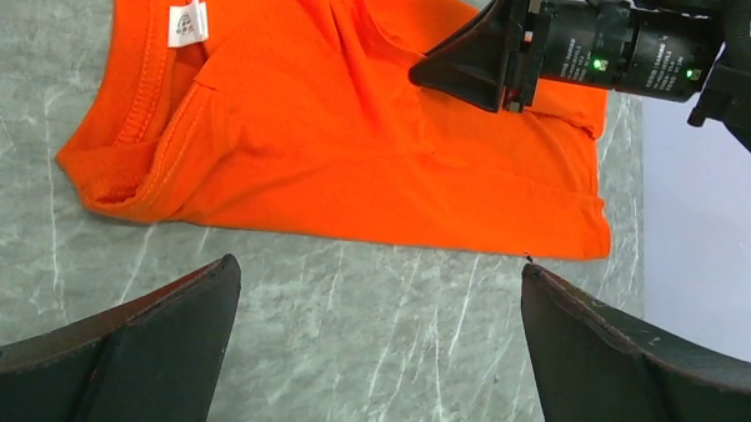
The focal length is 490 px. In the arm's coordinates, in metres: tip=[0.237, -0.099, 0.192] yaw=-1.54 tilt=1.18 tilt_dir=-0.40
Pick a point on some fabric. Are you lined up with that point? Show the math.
Fabric: at (284, 124)
Going straight down, the gripper lands at: (161, 268)
Gap right in the image: about 0.070 m
Gap up in the image: about 0.098 m
Image right, in the arm's axes = (cos(yaw), sin(yaw)) = (cos(-1.54), sin(-1.54)) = (0.031, -1.000)
Image up, in the arm's axes = (-sin(yaw), cos(yaw)) = (1.000, 0.031)
Move = gap right * image right + gap up * image up = 0.070 * (0.031, -1.000) + 0.098 * (1.000, 0.031) = (0.100, -0.067) m
Target = tip + move = (0.237, -0.099) + (0.100, -0.067) = (0.337, -0.166) m
Length of the move = sqrt(0.100^2 + (-0.067)^2) = 0.120 m
Lined up (within 0.02 m)? 0.120 >= 0.02, so no
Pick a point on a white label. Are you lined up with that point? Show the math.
White label: at (190, 18)
Going straight down, the gripper lands at: (161, 268)
Gap right in the image: about -0.002 m
Gap up in the image: about 0.141 m
Image right, in the arm's axes = (cos(yaw), sin(yaw)) = (cos(-1.54), sin(-1.54)) = (0.031, -1.000)
Image up, in the arm's axes = (-sin(yaw), cos(yaw)) = (1.000, 0.031)
Move = gap right * image right + gap up * image up = -0.002 * (0.031, -1.000) + 0.141 * (1.000, 0.031) = (0.141, 0.006) m
Target = tip + move = (0.237, -0.099) + (0.141, 0.006) = (0.378, -0.093) m
Length of the move = sqrt(0.141^2 + 0.006^2) = 0.141 m
Lined up (within 0.02 m)? 0.141 >= 0.02, so no
